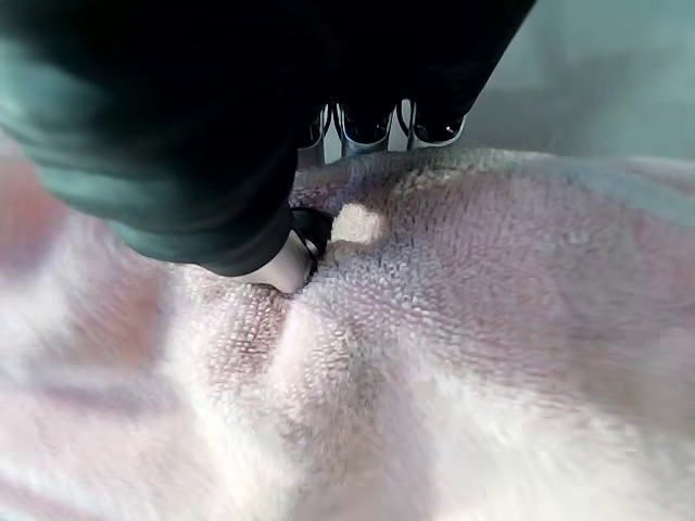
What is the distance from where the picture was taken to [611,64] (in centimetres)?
15.5

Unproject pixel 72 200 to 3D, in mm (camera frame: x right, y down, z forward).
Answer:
(-59, -17, 80)

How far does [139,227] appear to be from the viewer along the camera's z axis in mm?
80

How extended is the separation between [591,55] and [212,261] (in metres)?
0.188

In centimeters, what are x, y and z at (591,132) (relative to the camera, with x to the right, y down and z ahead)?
(12.6, -6.9, 16.6)

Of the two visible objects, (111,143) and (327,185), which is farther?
(327,185)

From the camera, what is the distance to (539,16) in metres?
0.149

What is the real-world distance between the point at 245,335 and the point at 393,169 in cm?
6.0

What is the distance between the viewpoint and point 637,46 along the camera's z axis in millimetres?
151

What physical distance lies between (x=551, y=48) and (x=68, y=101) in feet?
0.617

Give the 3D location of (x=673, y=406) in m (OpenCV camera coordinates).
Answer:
(0.107, 0.040, 0.106)

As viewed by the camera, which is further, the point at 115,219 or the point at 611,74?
the point at 611,74

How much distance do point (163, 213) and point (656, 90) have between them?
0.714 ft

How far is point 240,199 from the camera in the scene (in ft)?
0.246

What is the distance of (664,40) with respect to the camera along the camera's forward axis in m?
0.149

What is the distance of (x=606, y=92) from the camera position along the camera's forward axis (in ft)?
0.525

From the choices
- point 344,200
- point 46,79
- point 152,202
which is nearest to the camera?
point 46,79

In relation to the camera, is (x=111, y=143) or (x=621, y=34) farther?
(x=621, y=34)

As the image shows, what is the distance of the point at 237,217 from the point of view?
0.255 feet

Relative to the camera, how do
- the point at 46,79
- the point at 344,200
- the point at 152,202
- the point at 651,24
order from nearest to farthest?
the point at 46,79 → the point at 152,202 → the point at 344,200 → the point at 651,24

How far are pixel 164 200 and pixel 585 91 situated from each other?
191mm

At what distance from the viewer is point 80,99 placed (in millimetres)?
49
